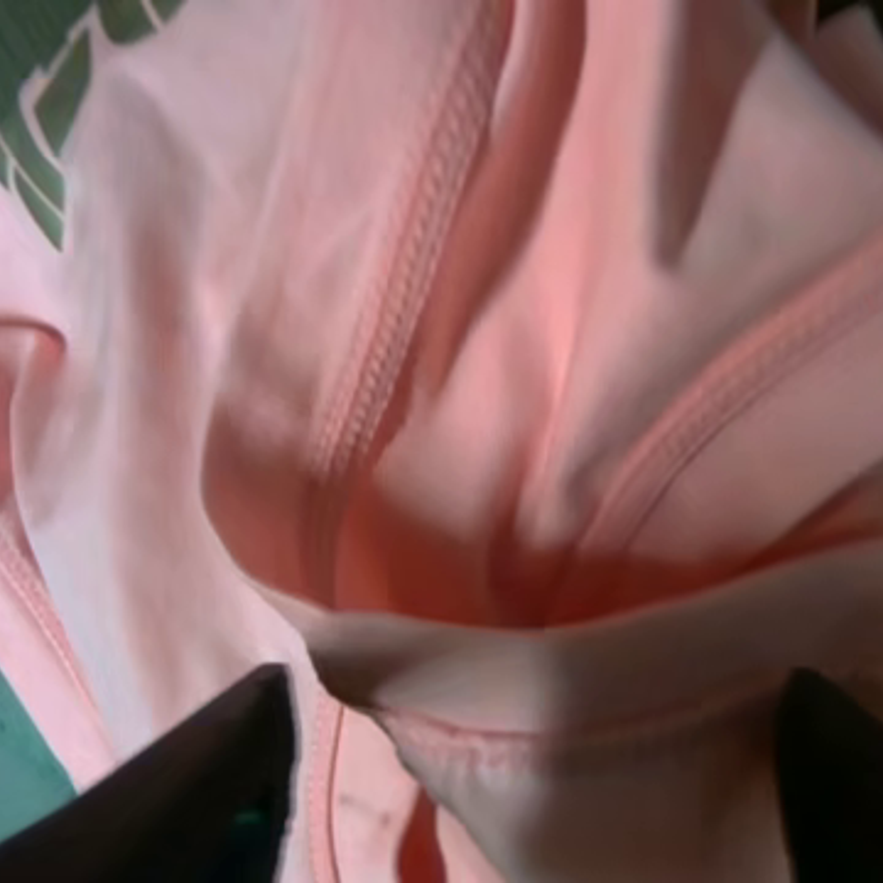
**At what distance from the camera does the garment near [472, 364] appear? Tell me briefly.**
Looks like 12.6 cm.

**pointing line of jaws within 1.3 cm of the garment near [472, 364]
True or false?**
False.

